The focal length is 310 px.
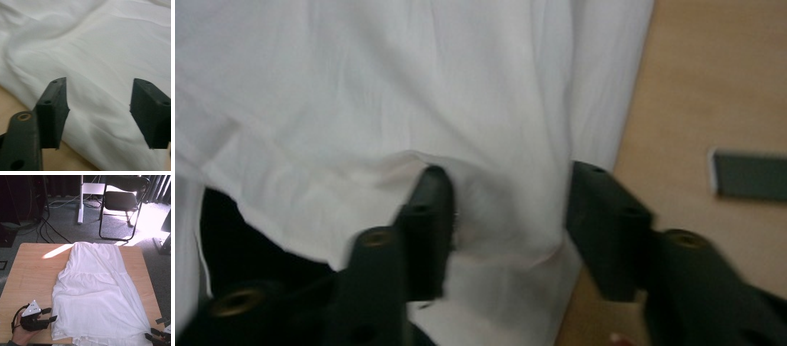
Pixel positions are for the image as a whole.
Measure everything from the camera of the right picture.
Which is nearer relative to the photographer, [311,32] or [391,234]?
[391,234]

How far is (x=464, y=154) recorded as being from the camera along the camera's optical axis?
0.13 m

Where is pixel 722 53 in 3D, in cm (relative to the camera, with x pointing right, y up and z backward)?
(11.8, 5.8, -15.2)

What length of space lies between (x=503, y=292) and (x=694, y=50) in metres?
0.15

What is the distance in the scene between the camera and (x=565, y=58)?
0.14m

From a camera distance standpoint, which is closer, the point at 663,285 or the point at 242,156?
the point at 663,285

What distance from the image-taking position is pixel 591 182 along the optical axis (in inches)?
3.39

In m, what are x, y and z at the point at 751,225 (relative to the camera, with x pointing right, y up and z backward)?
(0.101, -0.020, -0.116)

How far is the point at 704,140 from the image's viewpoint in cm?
13.8

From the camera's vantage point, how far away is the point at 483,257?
0.11 m

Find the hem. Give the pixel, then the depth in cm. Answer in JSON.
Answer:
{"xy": [492, 217], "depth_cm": 10.9}

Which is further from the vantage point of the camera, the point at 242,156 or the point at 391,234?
the point at 242,156

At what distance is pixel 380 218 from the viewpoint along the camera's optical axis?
14.0 cm

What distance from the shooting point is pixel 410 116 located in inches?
6.14

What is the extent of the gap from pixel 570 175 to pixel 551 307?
0.04 m

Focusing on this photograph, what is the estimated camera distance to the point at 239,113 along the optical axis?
7.50 inches

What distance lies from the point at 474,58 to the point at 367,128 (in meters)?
0.07

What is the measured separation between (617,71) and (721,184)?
6.5cm
